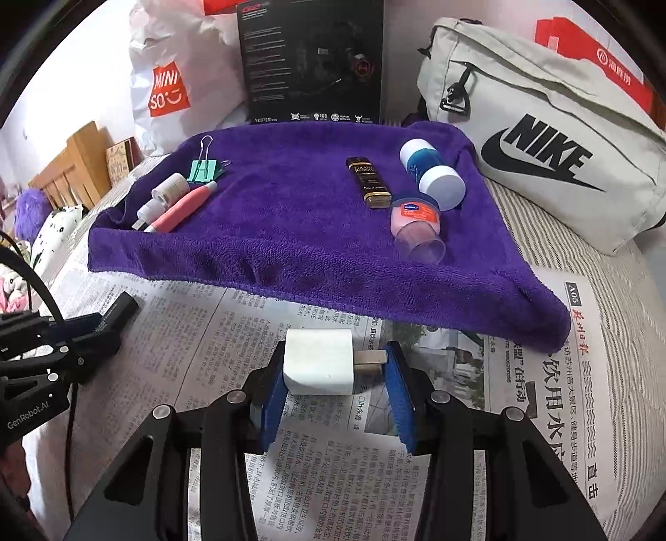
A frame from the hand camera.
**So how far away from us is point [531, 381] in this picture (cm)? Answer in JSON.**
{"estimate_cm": 11}

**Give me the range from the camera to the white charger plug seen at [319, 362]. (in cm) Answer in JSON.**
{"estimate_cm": 10}

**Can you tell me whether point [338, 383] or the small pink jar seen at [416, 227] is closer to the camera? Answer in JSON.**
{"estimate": "point [338, 383]"}

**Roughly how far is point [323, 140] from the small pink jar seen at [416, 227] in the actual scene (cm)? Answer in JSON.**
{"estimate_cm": 18}

